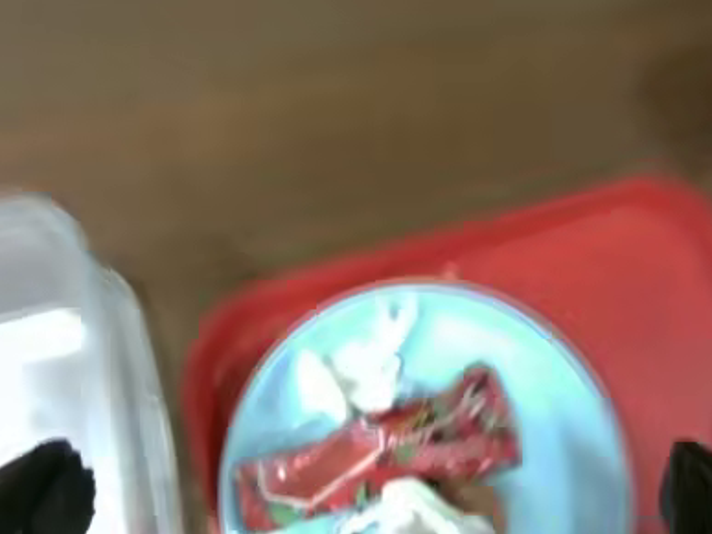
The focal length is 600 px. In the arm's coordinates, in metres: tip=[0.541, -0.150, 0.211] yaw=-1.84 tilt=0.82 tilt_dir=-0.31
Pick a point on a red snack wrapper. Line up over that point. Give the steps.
Red snack wrapper: pixel (385, 457)
Where the gripper would land: (354, 480)
Offset right in the picture ≈ 0.014 m
Offset up in the picture ≈ 0.010 m
Picture right, in the arm's axes = (cos(yaw), sin(yaw)) = (cos(-1.84), sin(-1.84)) = (-0.266, -0.964)
Picture up, in the arm's axes = (-sin(yaw), cos(yaw)) = (0.964, -0.266)
Move = offset right * picture right + offset up * picture up = 0.014 * (-0.266, -0.964) + 0.010 * (0.964, -0.266) = (0.006, -0.016) m
New position = tip + move = (0.541, -0.150) + (0.006, -0.016) = (0.547, -0.166) m
Length of the move = sqrt(0.006^2 + (-0.016)^2) = 0.017 m
Lined up before the move (within 0.02 m)? 0.017 < 0.02, so yes
